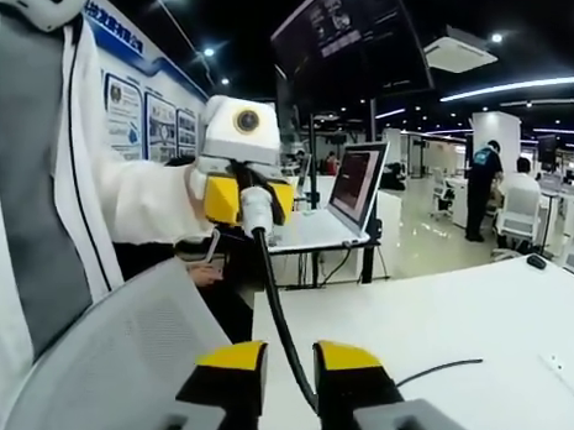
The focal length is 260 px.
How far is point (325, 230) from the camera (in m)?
0.718
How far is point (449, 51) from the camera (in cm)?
220.4
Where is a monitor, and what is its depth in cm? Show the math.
Pixel: (352, 198)
Edge pixels: (346, 220), (368, 144)
Span in the image = √((368 - 346)² + (220 - 144)²) = 79 px
True span ≈ 22.8 cm
Depth = focal length · true span / span in the image = 260 · 22.8 / 79 = 75.0 cm
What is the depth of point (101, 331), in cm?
19.8
